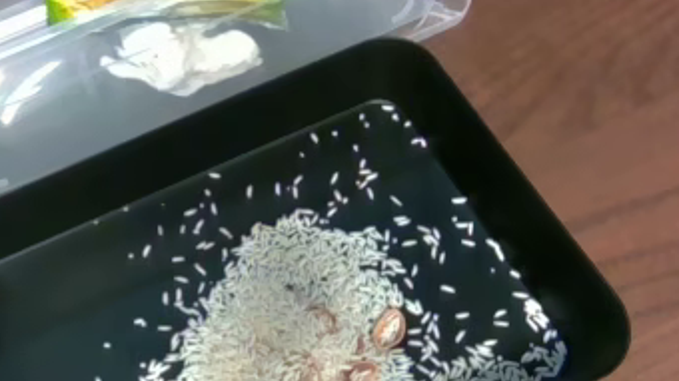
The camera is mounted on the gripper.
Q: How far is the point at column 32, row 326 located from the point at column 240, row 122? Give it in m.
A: 0.15 meters
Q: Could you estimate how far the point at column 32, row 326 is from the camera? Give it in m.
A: 0.29 meters
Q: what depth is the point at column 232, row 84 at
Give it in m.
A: 0.35 meters
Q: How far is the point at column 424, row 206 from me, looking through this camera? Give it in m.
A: 0.33 meters
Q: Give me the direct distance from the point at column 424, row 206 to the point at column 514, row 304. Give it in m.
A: 0.06 meters
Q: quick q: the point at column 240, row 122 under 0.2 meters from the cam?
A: no
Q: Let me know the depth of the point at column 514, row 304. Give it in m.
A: 0.31 meters
